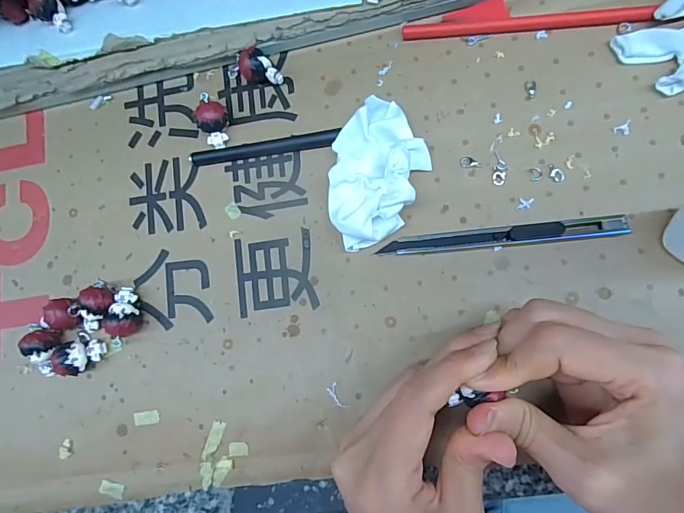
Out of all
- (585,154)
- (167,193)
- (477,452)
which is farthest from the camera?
(167,193)

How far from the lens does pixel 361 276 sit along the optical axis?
253 mm

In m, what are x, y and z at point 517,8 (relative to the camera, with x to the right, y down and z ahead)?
(0.108, -0.153, 0.264)

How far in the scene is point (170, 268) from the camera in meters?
0.272

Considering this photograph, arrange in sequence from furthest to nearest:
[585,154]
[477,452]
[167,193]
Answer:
[167,193], [585,154], [477,452]

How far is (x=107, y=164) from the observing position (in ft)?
0.950

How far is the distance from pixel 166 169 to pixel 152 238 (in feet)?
0.153

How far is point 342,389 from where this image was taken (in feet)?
0.804

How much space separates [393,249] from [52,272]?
224 millimetres

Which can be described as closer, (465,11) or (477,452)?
(477,452)

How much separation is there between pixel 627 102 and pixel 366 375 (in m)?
0.218

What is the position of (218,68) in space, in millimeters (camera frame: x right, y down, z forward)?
(-83, -126, 287)

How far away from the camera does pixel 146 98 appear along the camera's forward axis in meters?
0.293

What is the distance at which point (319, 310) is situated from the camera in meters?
0.254

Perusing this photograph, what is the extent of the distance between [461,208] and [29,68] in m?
0.299

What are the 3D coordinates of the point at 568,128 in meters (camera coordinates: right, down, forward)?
(0.132, -0.075, 0.249)

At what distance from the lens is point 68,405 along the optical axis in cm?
26.8

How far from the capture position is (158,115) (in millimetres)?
289

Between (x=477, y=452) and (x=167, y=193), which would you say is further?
(x=167, y=193)

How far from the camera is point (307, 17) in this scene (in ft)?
0.870

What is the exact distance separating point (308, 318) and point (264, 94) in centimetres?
14.8

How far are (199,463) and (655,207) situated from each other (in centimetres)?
29.8
